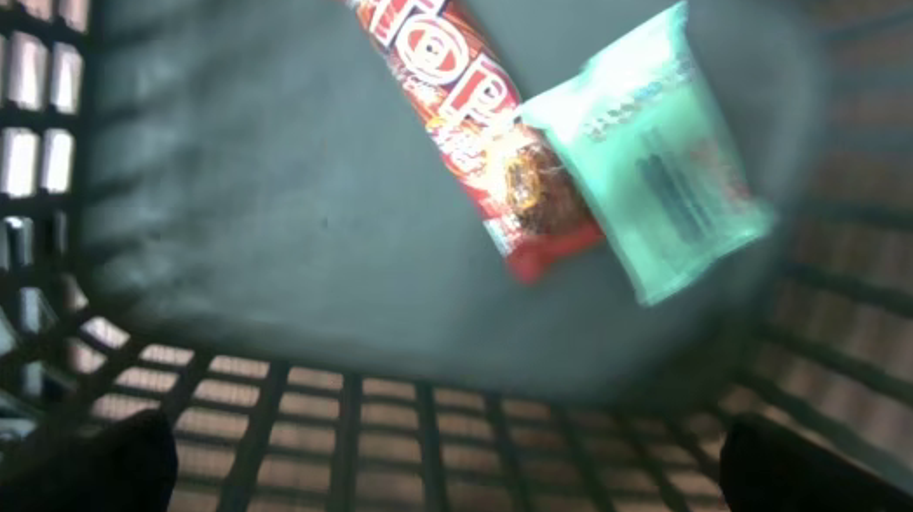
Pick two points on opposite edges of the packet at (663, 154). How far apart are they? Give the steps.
Actual size ≈ 11.9 cm
Edge pixels: (598, 52), (727, 253)
Size in the image = √((727 − 598)² + (253 − 52)²) = 239 px
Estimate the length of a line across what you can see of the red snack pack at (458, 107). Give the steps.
Actual size ≈ 4.6 cm
Edge pixels: (425, 128), (509, 78)
Size in the image = √((509 − 425)² + (128 − 78)²) = 98 px
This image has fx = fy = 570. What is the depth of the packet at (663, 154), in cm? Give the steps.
Depth = focal length × actual size ÷ size in the image = 570 × 11.9 ÷ 239 = 28.4 cm
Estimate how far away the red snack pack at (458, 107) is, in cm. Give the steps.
Depth = focal length × actual size ÷ size in the image = 570 × 4.6 ÷ 98 = 26.8 cm
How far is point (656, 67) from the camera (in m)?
0.27
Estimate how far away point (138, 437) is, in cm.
8.9
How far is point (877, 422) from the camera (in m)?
0.24
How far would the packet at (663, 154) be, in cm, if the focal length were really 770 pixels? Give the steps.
Depth = focal length × actual size ÷ size in the image = 770 × 11.9 ÷ 239 = 38.3 cm
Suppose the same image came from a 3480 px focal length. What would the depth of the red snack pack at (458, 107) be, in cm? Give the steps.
Depth = focal length × actual size ÷ size in the image = 3480 × 4.6 ÷ 98 = 163.3 cm
